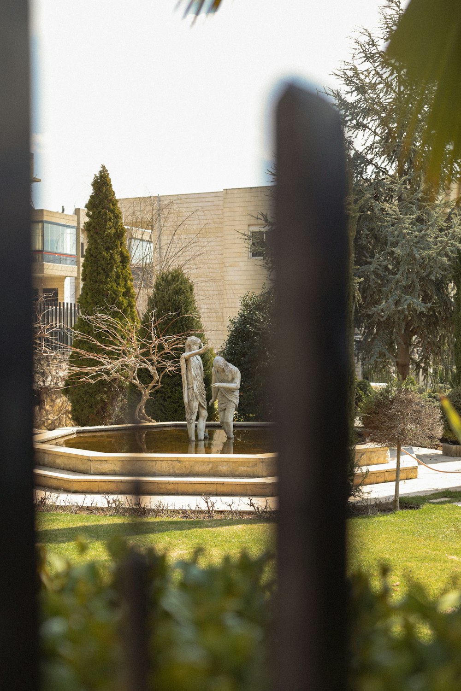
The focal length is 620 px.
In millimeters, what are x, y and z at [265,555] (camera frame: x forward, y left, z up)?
(1074, -61, -364)

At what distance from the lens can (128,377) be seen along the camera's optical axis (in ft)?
45.6

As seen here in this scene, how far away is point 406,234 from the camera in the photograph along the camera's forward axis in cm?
1661

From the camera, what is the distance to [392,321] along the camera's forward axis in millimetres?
17609

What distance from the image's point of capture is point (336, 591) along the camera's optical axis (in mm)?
879

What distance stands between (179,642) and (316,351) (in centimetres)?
54

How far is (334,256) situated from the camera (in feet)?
2.92

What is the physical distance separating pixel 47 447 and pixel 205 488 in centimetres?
290

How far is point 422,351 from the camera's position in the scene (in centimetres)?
1859

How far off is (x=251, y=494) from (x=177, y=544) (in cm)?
260

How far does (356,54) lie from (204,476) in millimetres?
13250

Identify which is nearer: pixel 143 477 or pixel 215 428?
pixel 143 477

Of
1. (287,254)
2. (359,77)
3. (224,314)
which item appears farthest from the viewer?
(224,314)

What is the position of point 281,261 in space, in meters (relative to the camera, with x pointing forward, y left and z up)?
(0.87, -0.07, 0.12)

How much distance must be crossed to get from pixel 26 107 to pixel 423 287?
1722 centimetres

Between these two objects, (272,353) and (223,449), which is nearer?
(272,353)

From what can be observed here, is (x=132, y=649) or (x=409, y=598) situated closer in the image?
(x=132, y=649)

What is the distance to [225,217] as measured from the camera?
23.9 metres

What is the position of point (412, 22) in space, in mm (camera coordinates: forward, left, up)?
(1837, -541, 958)

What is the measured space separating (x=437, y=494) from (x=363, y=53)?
12.8 meters

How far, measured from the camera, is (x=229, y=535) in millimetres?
6672

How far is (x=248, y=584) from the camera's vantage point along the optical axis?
4.33 feet

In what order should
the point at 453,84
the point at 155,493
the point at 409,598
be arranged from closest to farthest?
the point at 409,598
the point at 453,84
the point at 155,493
